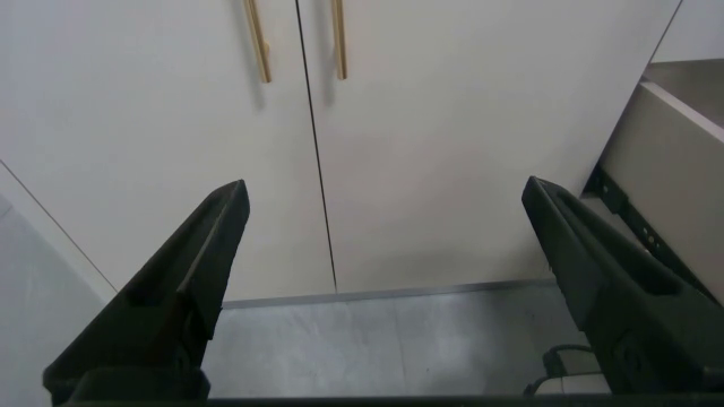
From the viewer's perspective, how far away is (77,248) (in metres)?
0.558

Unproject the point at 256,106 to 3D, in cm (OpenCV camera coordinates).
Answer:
(-12.0, -11.8, 42.8)

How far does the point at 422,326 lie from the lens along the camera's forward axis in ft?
2.596

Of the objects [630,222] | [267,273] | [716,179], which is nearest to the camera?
[716,179]

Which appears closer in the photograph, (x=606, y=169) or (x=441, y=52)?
(x=441, y=52)

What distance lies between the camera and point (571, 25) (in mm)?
396

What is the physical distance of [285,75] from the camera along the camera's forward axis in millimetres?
406

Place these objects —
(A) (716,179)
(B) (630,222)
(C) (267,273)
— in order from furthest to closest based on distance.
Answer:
(C) (267,273)
(B) (630,222)
(A) (716,179)

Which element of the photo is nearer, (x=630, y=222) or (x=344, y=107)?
(x=344, y=107)

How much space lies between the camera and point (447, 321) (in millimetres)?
795

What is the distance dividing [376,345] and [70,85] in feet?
2.148

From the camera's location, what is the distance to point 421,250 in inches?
25.48

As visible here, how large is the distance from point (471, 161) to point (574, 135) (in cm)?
14.3

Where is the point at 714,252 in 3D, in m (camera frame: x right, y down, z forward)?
(0.387, 0.048, 0.399)

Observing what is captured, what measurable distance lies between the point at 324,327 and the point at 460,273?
0.313 meters

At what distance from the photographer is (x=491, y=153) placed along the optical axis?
51.0 cm

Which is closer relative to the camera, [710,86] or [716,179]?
[716,179]

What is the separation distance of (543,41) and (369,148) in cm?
23.3

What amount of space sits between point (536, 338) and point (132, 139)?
797 millimetres

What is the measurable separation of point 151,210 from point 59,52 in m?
0.223

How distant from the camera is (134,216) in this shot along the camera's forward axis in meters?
0.526

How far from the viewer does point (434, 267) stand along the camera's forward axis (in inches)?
27.04

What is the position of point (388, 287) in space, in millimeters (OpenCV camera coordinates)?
(56, 154, 721)
